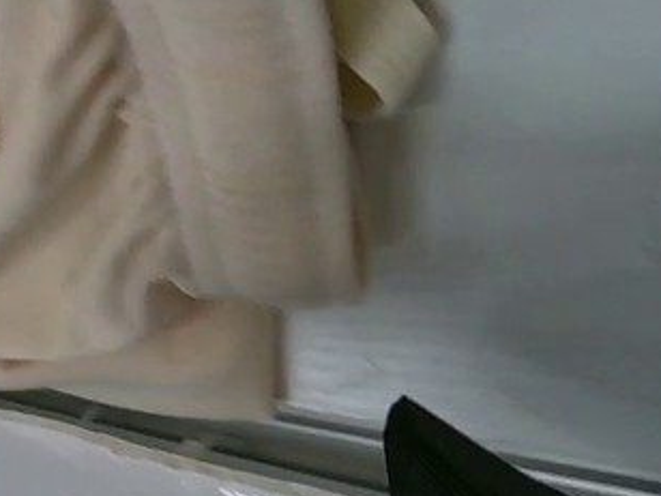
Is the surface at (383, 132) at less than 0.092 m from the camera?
no
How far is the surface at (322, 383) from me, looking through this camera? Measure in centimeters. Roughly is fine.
Estimated at 20 cm.
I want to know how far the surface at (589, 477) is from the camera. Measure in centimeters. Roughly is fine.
Estimated at 18 cm.
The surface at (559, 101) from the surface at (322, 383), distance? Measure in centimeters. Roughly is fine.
Somewhere around 10 cm.
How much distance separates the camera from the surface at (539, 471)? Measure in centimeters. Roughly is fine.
It's roughly 19 cm from the lens.
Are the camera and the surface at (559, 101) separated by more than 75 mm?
yes
